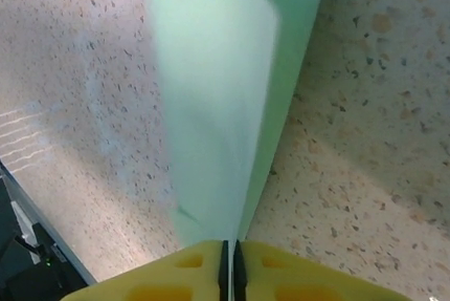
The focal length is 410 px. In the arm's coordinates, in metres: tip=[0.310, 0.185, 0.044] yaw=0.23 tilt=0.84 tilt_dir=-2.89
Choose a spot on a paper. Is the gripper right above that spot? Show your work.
Paper: at (231, 36)
Going straight down, the gripper lands at: (331, 189)
Offset right in the picture ≈ -0.039 m
Offset up in the picture ≈ 0.036 m
Picture right, in the arm's axes = (cos(yaw), sin(yaw)) = (cos(0.23), sin(0.23)) = (0.974, 0.228)
Picture up, in the arm's axes = (-sin(yaw), cos(yaw)) = (-0.228, 0.974)
Move = offset right × picture right + offset up × picture up = -0.039 × (0.974, 0.228) + 0.036 × (-0.228, 0.974) = (-0.046, 0.026) m
New position = tip + move = (0.310, 0.185) + (-0.046, 0.026) = (0.264, 0.211) m
Distance to move = √((-0.046)² + 0.026²) = 0.053 m
Lined up (within 0.02 m)? 0.053 ≥ 0.02, so no
